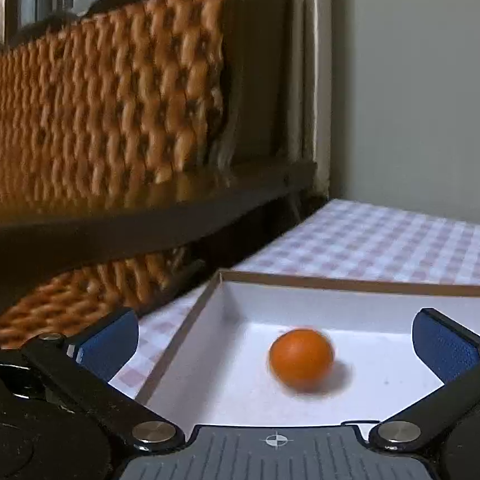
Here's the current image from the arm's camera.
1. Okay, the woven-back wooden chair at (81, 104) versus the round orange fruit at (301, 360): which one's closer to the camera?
round orange fruit
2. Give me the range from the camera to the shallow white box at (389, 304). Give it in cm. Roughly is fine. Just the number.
30
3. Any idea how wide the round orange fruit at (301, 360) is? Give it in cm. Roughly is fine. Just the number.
4
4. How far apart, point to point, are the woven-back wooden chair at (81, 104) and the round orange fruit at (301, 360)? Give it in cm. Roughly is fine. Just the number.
67
